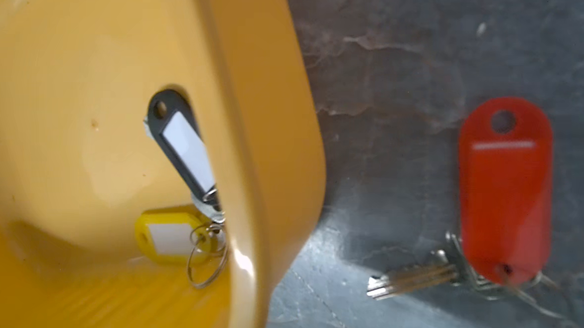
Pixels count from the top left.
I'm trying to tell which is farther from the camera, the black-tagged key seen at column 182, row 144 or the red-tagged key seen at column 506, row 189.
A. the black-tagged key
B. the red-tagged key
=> A.
